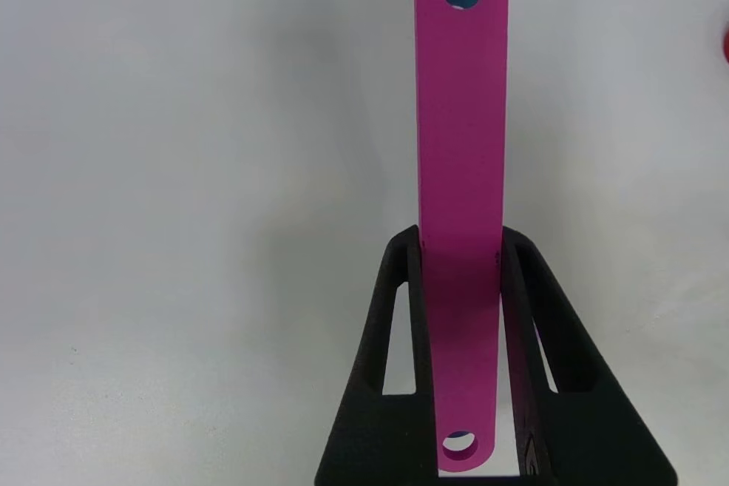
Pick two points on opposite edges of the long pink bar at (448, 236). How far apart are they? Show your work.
Real span ≈ 2.0 cm
Endpoints: (419, 236), (501, 236)
Span in the image = 501 - 419 = 82 px
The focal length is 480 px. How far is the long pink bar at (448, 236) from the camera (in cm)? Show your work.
Depth = focal length × real span / span in the image = 480 × 2.0 / 82 = 11.7 cm
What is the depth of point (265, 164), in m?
0.155
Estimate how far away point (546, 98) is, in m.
0.159
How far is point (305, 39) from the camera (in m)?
0.156
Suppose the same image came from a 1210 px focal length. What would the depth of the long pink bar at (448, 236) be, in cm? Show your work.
Depth = focal length × real span / span in the image = 1210 × 2.0 / 82 = 29.5 cm
